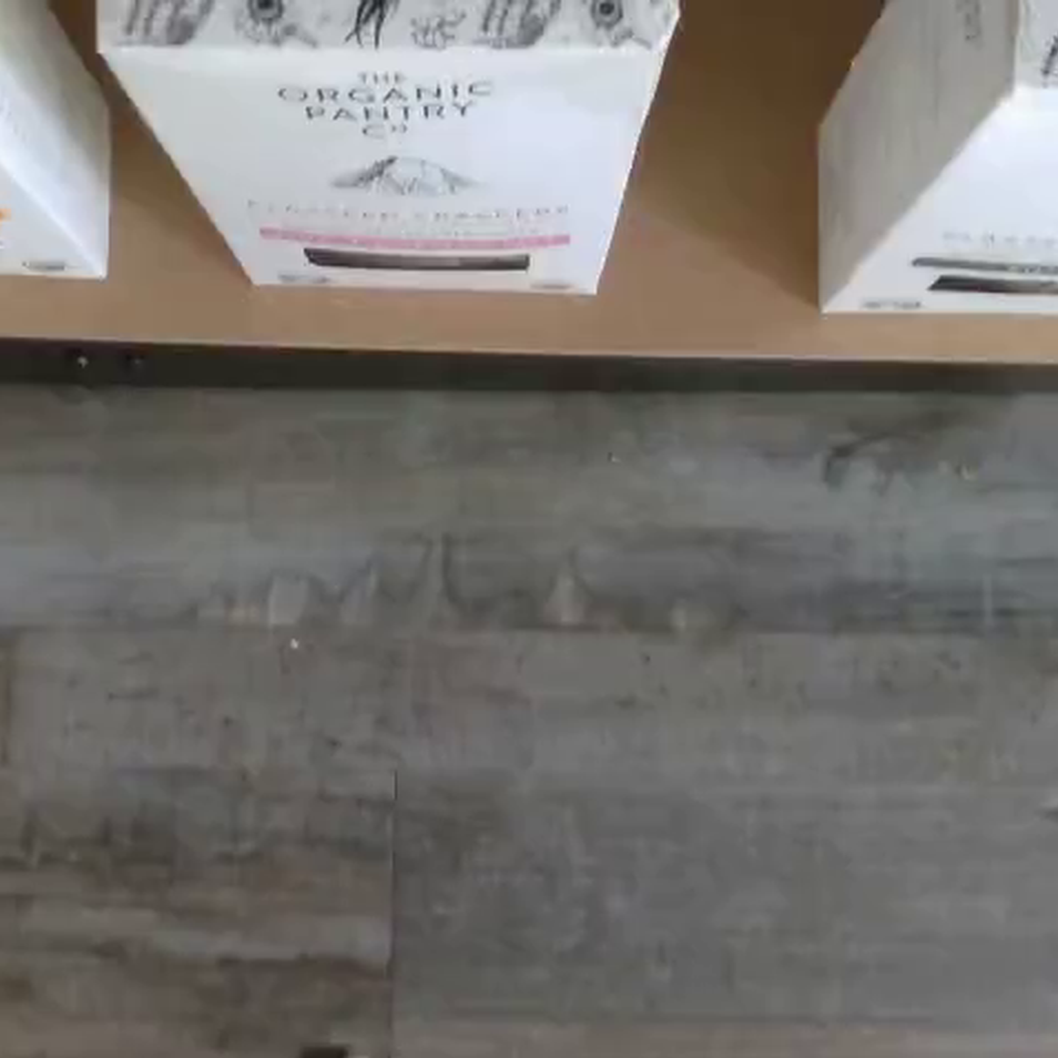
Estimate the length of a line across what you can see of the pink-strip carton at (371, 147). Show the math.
Physical size ≈ 11.9 cm
Endpoints: (163, 147), (637, 147)
Size in the image = 637 - 163 = 474 px
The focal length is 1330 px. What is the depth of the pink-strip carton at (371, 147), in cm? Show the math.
Depth = focal length × physical size / size in the image = 1330 × 11.9 / 474 = 33.4 cm
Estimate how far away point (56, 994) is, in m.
0.508
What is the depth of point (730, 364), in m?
0.524
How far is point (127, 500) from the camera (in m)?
0.528
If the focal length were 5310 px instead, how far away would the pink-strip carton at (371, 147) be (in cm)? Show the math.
Depth = focal length × physical size / size in the image = 5310 × 11.9 / 474 = 133.3 cm
